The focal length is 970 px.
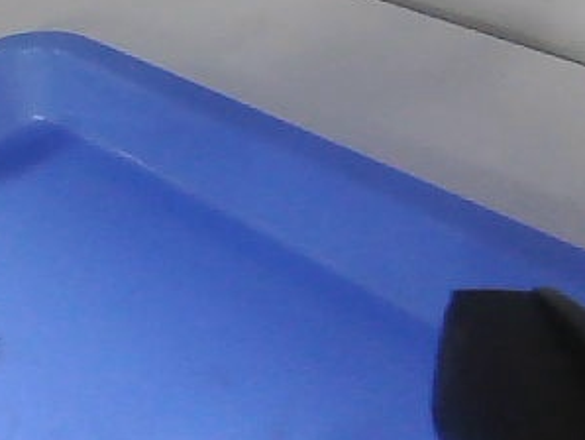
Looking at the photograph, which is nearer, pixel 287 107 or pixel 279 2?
pixel 287 107

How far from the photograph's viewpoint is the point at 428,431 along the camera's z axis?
0.266 m

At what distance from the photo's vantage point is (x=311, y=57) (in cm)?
41.7

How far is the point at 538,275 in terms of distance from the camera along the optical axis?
0.274 meters

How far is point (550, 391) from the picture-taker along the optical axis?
0.096 metres

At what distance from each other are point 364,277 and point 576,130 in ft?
0.392

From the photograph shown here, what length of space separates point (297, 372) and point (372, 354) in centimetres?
2.2

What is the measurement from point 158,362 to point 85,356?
0.022 m

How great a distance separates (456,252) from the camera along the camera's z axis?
28.5 centimetres

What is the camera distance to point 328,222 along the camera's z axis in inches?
12.14

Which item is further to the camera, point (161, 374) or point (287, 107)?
point (287, 107)

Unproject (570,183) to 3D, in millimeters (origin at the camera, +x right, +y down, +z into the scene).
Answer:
(95, -13, 349)

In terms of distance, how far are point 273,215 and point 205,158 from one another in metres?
0.034

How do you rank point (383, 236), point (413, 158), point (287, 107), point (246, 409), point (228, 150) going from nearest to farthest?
point (246, 409) < point (383, 236) < point (228, 150) < point (413, 158) < point (287, 107)

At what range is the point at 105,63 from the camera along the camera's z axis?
35.8 cm

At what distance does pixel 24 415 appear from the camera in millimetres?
270

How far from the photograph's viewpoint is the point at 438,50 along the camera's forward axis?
419 millimetres

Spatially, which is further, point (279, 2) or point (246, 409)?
point (279, 2)

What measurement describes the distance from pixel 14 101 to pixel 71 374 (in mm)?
133

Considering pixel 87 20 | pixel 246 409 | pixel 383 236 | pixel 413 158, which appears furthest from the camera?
pixel 87 20

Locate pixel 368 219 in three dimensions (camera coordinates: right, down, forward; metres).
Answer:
(0.023, 0.000, 0.300)

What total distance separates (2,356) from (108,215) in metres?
0.066

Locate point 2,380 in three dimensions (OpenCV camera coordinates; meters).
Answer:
(-0.083, 0.046, 0.278)
